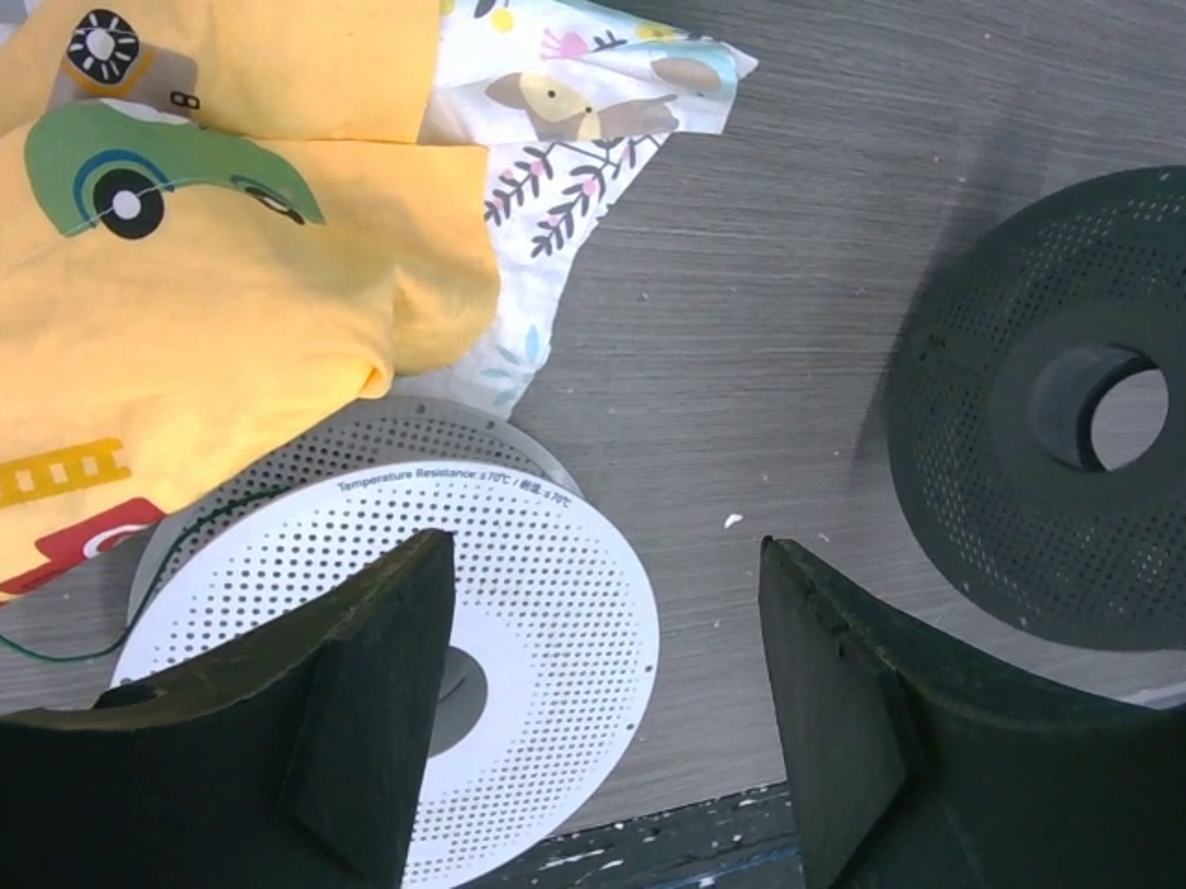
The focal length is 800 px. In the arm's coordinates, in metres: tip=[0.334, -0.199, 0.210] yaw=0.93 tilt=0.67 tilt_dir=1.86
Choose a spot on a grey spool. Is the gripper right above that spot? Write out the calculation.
Grey spool: at (1175, 269)
Where the gripper would land: (412, 356)
Gap right in the picture ≈ 0.265 m
Gap up in the picture ≈ 0.029 m
Picture right, in the arm's axes = (cos(yaw), sin(yaw)) = (cos(0.93), sin(0.93)) = (0.598, 0.802)
Picture up, in the arm's axes = (-sin(yaw), cos(yaw)) = (-0.802, 0.598)
Move = gap right × picture right + gap up × picture up = 0.265 × (0.598, 0.802) + 0.029 × (-0.802, 0.598) = (0.135, 0.230) m
New position = tip + move = (0.334, -0.199) + (0.135, 0.230) = (0.469, 0.031) m
Distance to move = √(0.135² + 0.230²) = 0.267 m
Lined up (within 0.02 m)? 0.267 ≥ 0.02, so no
